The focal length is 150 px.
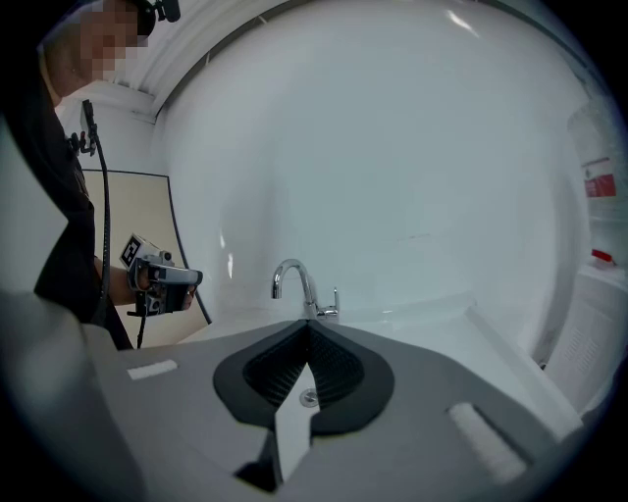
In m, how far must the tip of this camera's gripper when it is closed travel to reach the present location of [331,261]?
0.372

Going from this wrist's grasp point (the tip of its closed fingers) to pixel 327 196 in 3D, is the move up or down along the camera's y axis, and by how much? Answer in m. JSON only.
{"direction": "up", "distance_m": 0.215}

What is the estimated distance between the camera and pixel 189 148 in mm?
674

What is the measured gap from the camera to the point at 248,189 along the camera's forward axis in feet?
1.790

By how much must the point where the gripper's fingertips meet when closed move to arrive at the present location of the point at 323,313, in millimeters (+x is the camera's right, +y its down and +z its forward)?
(43, 152, 339)

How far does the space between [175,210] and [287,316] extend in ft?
3.336

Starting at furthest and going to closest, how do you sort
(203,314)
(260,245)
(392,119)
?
(203,314)
(260,245)
(392,119)

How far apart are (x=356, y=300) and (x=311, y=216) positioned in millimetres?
312

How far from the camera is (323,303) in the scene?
49.5 cm

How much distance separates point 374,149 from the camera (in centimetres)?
37.7

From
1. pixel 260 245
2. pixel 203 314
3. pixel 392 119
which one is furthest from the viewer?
pixel 203 314

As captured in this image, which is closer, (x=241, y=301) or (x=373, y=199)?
(x=373, y=199)

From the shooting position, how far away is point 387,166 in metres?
0.374

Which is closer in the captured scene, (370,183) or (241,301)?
(370,183)

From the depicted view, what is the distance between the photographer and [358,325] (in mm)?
434

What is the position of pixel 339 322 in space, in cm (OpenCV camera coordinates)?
(9.0, 24.6, 46.1)

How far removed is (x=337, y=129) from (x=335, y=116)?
5.8cm

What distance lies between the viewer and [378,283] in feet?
1.408

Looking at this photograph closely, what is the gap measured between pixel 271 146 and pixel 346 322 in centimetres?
68.7

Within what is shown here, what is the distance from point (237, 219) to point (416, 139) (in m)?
0.702

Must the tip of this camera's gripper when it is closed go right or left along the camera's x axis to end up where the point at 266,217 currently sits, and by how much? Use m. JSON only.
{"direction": "left", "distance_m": 0.162}

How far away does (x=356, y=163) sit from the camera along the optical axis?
0.402 meters

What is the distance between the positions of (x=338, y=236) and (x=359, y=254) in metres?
0.085

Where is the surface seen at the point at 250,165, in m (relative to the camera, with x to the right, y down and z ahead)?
(-0.246, -0.336, 0.529)

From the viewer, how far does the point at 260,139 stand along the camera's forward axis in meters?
0.499

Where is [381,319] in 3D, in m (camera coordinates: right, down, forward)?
(0.223, 0.228, 0.426)
